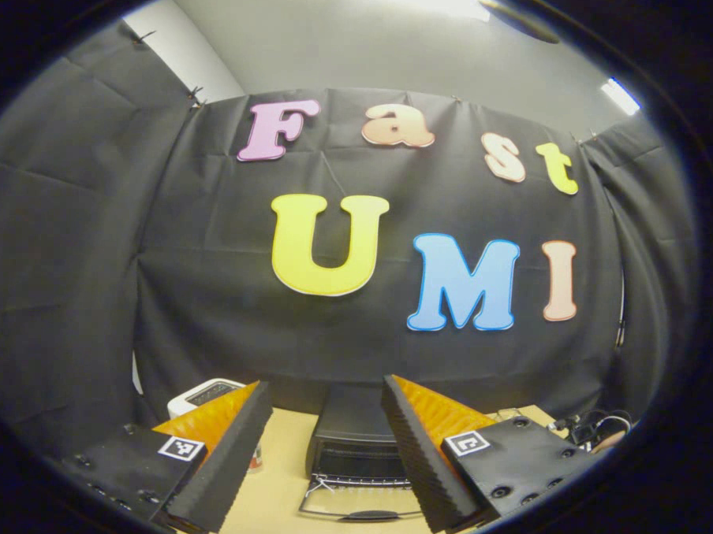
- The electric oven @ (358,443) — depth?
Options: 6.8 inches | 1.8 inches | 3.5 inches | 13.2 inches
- 13.2 inches
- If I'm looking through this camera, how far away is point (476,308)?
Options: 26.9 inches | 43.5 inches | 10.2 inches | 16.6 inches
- 26.9 inches
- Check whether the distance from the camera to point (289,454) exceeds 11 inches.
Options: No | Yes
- Yes
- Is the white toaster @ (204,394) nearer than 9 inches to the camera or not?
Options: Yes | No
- No
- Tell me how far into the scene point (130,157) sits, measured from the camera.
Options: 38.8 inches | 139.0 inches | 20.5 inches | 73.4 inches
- 20.5 inches
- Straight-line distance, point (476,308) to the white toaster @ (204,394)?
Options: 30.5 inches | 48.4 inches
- 30.5 inches
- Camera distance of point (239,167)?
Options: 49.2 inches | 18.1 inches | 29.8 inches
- 29.8 inches
